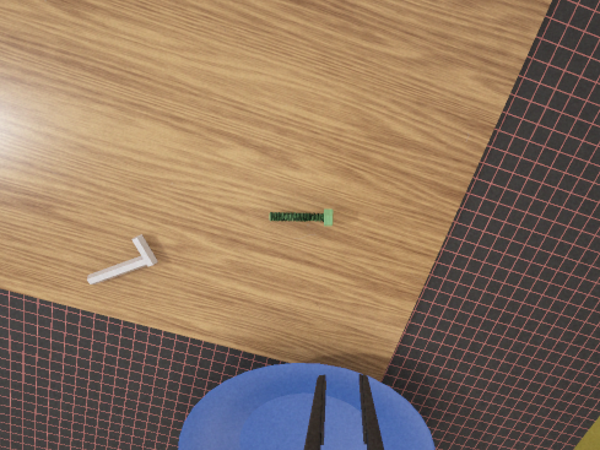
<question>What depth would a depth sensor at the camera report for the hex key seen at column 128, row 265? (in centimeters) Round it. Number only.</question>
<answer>25</answer>
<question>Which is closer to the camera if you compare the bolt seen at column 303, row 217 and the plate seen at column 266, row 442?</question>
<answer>bolt</answer>
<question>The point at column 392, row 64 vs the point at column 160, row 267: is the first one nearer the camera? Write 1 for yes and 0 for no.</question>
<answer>1</answer>
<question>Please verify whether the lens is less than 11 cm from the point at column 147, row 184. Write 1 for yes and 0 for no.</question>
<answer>0</answer>
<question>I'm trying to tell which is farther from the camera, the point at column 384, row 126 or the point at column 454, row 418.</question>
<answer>point at column 454, row 418</answer>
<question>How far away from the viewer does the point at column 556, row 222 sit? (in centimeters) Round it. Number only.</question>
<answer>22</answer>
